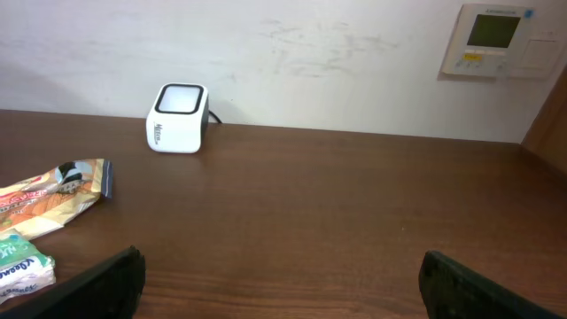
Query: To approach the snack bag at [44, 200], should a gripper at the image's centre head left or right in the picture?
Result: left
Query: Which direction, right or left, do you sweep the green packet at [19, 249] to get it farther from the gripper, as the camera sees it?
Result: left
